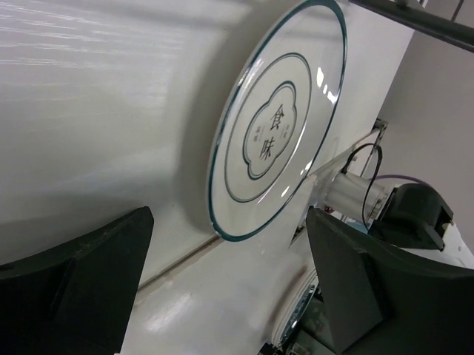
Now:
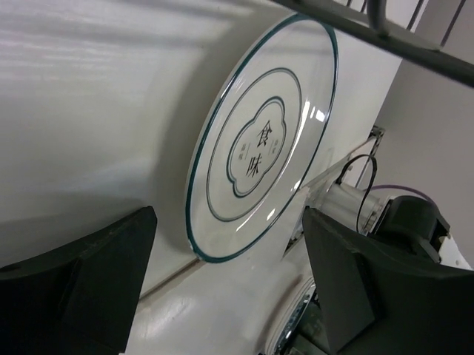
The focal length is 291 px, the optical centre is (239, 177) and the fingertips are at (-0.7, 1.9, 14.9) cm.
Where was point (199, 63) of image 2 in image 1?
[222, 46]
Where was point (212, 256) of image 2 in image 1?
[230, 234]
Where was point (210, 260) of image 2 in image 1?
[228, 238]
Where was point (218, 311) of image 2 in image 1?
[229, 294]
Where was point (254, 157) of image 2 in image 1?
[267, 140]
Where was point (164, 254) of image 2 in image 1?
[185, 232]
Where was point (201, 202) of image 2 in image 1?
[220, 182]
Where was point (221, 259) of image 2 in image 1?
[238, 238]
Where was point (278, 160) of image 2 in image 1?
[289, 144]
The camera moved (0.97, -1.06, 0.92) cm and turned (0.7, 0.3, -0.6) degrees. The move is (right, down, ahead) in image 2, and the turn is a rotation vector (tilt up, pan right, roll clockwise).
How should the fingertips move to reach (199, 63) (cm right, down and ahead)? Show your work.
Match in image 1: (222, 46)
Lens distortion: small
Corrected for the turn = (222, 46) rotated by (-0.7, -0.3, 0.6) degrees = (222, 50)
Parallax in x = 222 - 199 = 23 px
Pixels from centre = 222 - 239 = -17 px
Depth = (focal length × move right - pixels from centre × move ahead) / parallax = (291 × 0.97 - (-17) × 0.92) / 23 = (282.27 - (-15.64)) / 23 = 297.91 / 23 = 13.0 cm
Right of the camera = (x - centre x) × depth / focal length = (199 - 239) × 13.0 / 291 = -1.8 cm
Down from the camera = (y - centre y) × depth / focal length = (63 - 177) × 13.0 / 291 = -5.1 cm
From the fingertips = (right, down, depth) - fingertips = (-1.8, -5.1, 13.0) - (-0.7, 1.9, 14.9) = (-1.1, -7.0, -1.9) cm
If I closed now, would that point be between the fingertips? no
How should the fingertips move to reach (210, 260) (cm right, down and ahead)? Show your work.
Match in image 1: (228, 238)
Lens distortion: small
Corrected for the turn = (228, 238) rotated by (-0.7, -0.3, 0.6) degrees = (226, 242)
Parallax in y = 242 - 260 = -18 px
Pixels from centre = 242 - 177 = 65 px
Depth = (focal length × move down - pixels from centre × move ahead) / parallax = (291 × (-1.06) - 65 × 0.92) / (-18) = (-308.46 - 59.8) / (-18) = -368.26 / (-18) = 20.5 cm
Right of the camera = (x - centre x) × depth / focal length = (210 - 239) × 20.5 / 291 = -2.0 cm
Down from the camera = (y - centre y) × depth / focal length = (260 - 177) × 20.5 / 291 = 5.8 cm
From the fingertips = (right, down, depth) - fingertips = (-2.0, 5.8, 20.5) - (-0.7, 1.9, 14.9) = (-1.3, 3.9, 5.6) cm
If I closed now, would that point be between the fingertips? no
